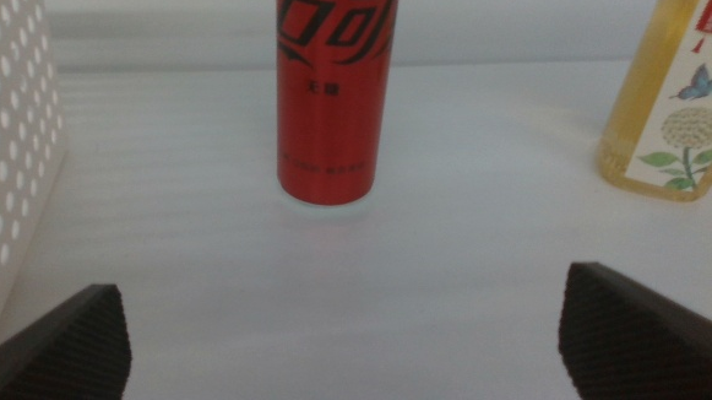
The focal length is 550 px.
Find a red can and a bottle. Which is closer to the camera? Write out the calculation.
Red can: pixel (337, 1), depth ≈ 23.2 cm
Bottle: pixel (656, 141), depth ≈ 30.5 cm
Compare the depths: 23.2 < 30.5
Answer: red can
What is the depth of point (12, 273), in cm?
24.7
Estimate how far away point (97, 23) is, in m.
0.439
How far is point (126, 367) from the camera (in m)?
0.119
